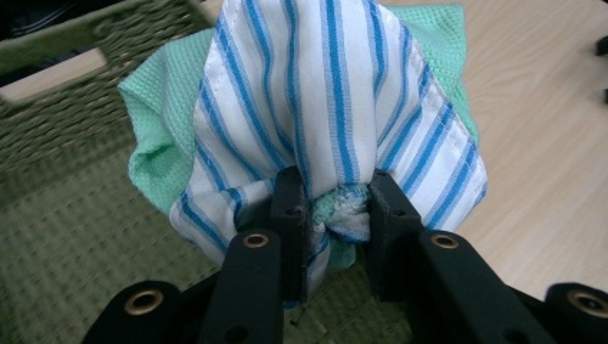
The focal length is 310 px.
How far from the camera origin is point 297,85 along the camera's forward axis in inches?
3.46

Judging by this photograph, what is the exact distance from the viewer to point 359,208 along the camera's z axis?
9.1 centimetres

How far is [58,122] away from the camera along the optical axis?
28.9 cm

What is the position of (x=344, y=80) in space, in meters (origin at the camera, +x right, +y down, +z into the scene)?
(0.011, -0.025, 0.087)

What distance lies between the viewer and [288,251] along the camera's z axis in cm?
7.7

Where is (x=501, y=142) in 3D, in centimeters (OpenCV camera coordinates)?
(21.6, -3.3, 33.9)

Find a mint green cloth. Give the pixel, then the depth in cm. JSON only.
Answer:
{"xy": [161, 122], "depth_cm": 13.9}

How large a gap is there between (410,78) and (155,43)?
10.52 inches

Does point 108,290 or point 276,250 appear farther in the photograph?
point 108,290

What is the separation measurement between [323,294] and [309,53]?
0.223 m

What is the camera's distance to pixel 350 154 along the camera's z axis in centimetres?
8.9

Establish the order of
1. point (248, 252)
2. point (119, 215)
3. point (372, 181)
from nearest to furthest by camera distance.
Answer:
1. point (248, 252)
2. point (372, 181)
3. point (119, 215)

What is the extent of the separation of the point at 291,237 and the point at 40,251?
300 mm

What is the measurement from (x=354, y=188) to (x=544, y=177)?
0.330 meters

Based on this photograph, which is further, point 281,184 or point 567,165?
point 567,165

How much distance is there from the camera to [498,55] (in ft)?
1.317

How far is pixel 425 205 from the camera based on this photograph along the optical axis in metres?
0.104

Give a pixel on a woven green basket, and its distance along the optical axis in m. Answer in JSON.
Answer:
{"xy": [63, 237], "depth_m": 0.274}

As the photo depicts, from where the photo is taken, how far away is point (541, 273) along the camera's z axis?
27.8 centimetres
